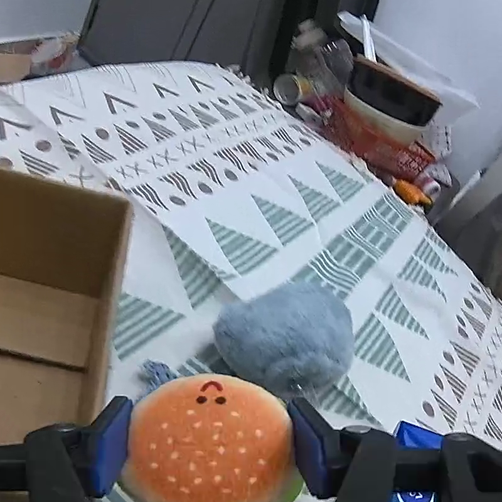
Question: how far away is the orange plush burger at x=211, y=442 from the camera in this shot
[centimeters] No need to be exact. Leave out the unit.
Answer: 12

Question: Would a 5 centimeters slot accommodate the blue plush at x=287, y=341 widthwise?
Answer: No.

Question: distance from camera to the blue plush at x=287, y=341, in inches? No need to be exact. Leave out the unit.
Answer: 12

